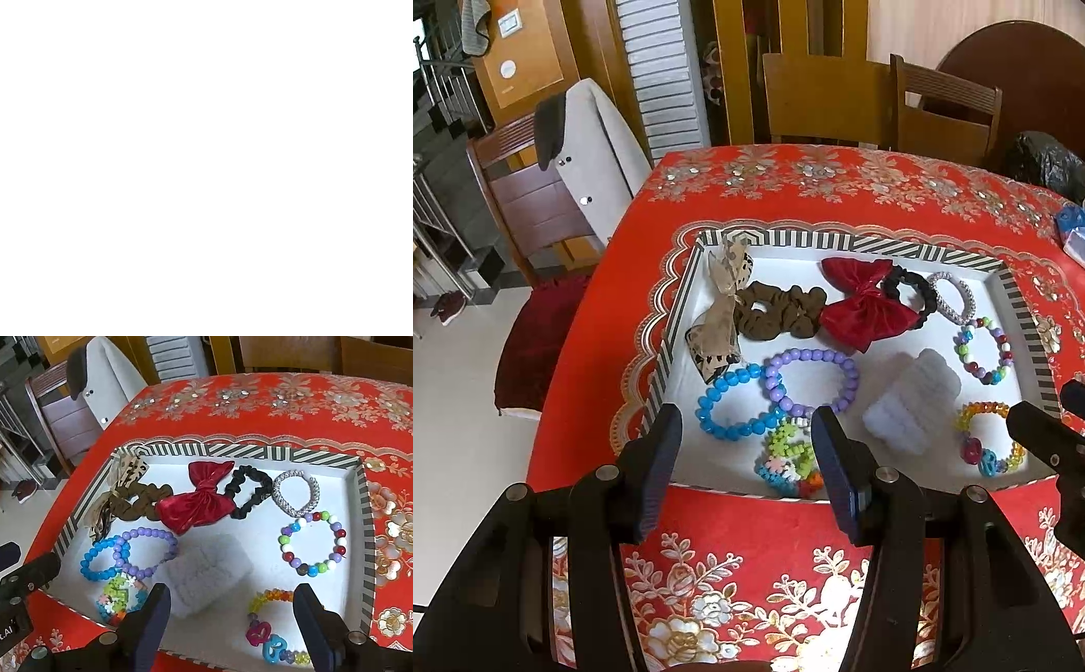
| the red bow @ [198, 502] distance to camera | 26.3 cm |
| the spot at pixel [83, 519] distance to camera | 30.0 cm |
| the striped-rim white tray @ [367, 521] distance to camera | 19.3 cm |
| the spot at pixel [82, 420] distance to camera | 83.9 cm |
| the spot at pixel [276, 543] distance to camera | 23.3 cm |
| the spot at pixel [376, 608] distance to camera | 16.8 cm |
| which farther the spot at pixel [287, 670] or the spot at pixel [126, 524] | the spot at pixel [126, 524] |
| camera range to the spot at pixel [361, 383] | 40.8 cm |
